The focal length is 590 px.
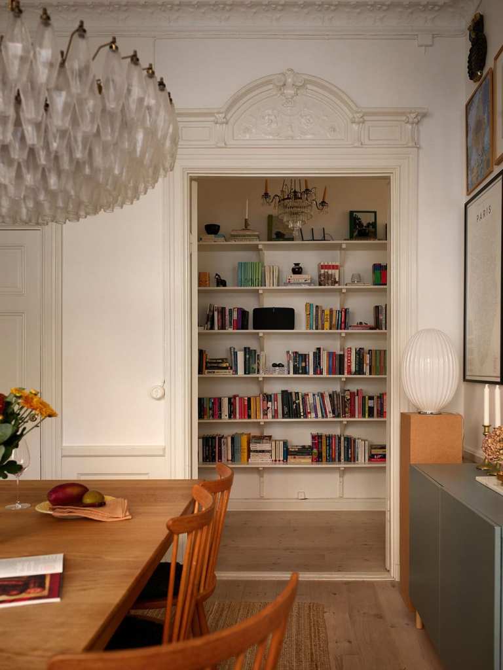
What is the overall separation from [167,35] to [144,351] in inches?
71.5

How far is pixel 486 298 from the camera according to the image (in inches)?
115

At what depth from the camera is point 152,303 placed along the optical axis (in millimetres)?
3385

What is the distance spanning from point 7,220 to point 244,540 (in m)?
2.95

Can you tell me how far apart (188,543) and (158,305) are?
197 cm

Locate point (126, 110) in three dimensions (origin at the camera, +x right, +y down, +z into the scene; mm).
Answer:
(-351, -633, 1658)

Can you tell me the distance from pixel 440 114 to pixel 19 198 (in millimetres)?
2518

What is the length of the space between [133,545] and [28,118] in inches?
47.1

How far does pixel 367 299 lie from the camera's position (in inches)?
205

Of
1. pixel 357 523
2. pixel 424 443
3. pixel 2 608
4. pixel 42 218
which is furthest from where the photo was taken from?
pixel 357 523

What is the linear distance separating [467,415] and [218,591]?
1673 millimetres

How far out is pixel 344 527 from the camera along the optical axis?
4.54 metres

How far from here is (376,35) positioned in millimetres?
3357

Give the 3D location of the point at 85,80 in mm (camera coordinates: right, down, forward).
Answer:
(-429, -657, 1522)

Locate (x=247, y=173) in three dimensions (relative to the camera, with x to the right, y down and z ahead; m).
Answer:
(-0.02, -0.93, 3.40)

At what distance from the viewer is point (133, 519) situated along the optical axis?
77.5 inches

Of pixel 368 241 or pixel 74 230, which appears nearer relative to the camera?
pixel 74 230

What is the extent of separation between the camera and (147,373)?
3381 mm

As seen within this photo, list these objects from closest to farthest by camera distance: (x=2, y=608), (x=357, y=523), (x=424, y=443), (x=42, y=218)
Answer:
1. (x=2, y=608)
2. (x=42, y=218)
3. (x=424, y=443)
4. (x=357, y=523)

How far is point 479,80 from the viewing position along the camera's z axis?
10.1 feet

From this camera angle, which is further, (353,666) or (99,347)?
(99,347)

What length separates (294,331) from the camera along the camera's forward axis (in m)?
4.98

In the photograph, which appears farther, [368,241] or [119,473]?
[368,241]
